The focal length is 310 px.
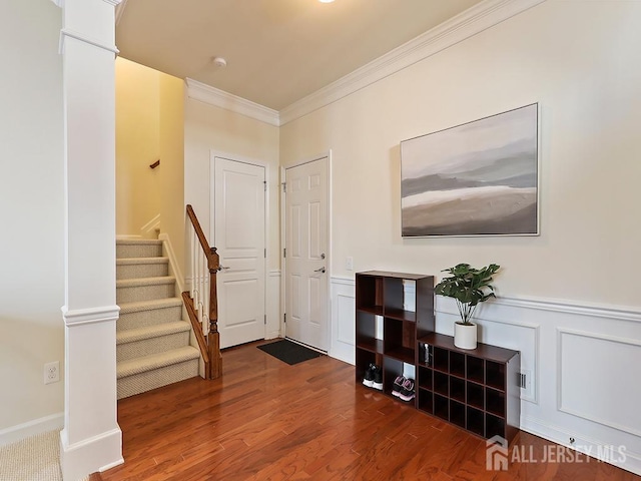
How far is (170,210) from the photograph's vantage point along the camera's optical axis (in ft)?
11.6

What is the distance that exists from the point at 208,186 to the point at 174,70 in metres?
1.14

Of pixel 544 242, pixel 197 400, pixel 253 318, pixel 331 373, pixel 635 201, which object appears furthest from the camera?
pixel 253 318

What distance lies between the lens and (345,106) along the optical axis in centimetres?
317

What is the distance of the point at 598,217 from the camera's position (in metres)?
1.75

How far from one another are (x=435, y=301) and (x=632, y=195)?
4.31ft

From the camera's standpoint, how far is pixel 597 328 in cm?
175

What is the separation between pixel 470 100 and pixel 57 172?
9.61ft

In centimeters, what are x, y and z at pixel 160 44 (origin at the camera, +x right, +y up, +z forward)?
(-133, 163, 258)

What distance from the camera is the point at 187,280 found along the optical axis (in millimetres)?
3232

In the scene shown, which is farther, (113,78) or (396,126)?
(396,126)

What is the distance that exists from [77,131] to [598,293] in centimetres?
296

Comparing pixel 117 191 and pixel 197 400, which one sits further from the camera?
pixel 117 191

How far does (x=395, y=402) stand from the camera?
236cm

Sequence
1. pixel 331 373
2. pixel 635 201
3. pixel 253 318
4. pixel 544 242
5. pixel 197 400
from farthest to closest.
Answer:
pixel 253 318
pixel 331 373
pixel 197 400
pixel 544 242
pixel 635 201

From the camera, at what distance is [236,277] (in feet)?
11.8

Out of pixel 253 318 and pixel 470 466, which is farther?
pixel 253 318

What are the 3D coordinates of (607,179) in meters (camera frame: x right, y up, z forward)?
(1.59, 0.34, 1.72)

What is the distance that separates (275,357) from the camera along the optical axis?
326cm

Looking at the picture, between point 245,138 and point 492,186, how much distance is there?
275 cm

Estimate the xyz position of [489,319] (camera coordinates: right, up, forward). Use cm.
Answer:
(118, -55, 216)

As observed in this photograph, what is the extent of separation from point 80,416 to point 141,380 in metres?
0.93

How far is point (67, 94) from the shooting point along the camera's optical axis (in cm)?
158
